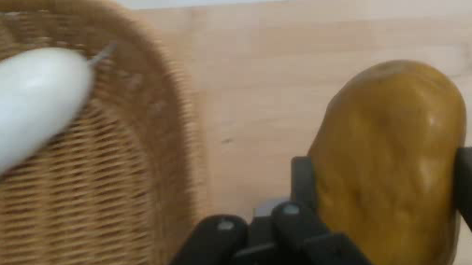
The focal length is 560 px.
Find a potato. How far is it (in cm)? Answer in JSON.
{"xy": [389, 163], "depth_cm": 16.8}
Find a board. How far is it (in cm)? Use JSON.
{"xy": [281, 90], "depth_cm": 37.6}
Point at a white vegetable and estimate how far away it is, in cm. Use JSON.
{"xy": [29, 107], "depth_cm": 33.9}
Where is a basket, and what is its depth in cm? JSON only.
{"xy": [95, 183], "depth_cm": 35.6}
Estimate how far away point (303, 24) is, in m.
0.40
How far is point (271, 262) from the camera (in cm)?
13.0
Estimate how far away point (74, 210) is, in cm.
34.9
